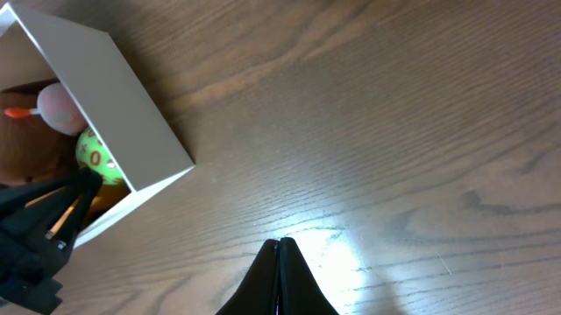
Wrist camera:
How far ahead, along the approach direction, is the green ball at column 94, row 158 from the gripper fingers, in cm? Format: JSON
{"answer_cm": 16.8}
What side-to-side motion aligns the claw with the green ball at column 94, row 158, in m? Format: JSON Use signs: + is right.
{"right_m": -0.174}
